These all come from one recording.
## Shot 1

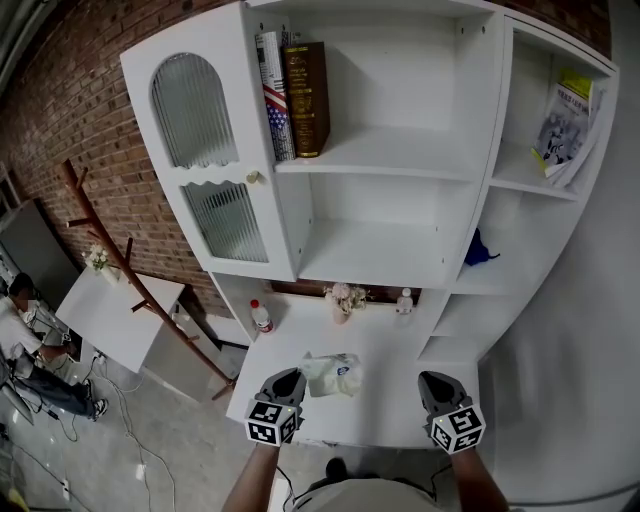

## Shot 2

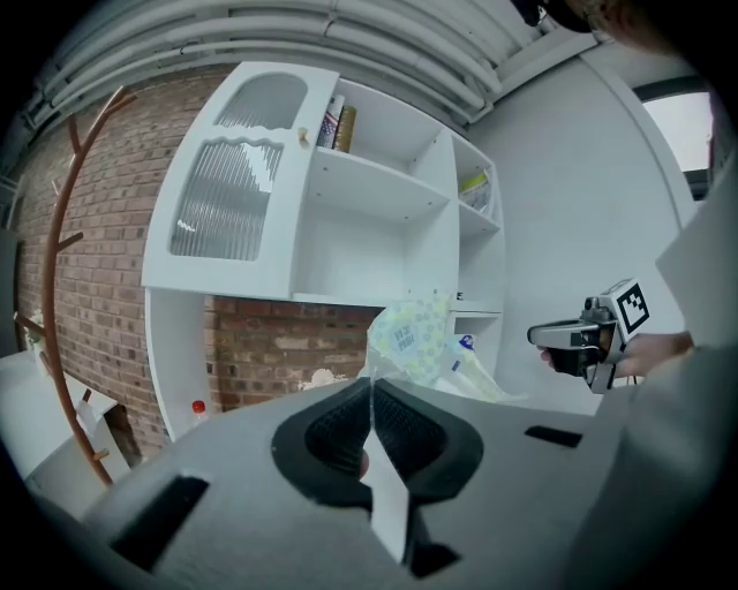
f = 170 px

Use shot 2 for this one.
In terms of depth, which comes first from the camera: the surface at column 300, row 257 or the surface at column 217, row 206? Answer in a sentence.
Between the surface at column 300, row 257 and the surface at column 217, row 206, the one more in the foreground is the surface at column 217, row 206.

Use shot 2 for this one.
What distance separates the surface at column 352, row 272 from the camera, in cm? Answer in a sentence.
The surface at column 352, row 272 appears at a camera distance of 58.6 cm.

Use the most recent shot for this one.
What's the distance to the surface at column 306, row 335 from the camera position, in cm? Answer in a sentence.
In camera coordinates, the surface at column 306, row 335 has a depth of 60.0 cm.

